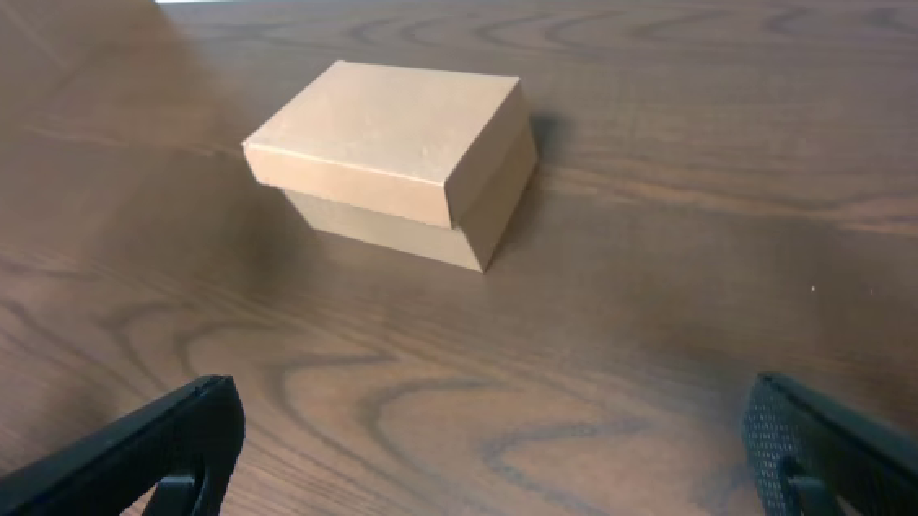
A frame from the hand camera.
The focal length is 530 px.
From the viewpoint of this photo, the box at (x=397, y=152) is 15.2 inches away.
The box at (x=397, y=152) has a width of 6.3 inches.
Along its longest axis, the box at (x=397, y=152) measures 8.8 inches.
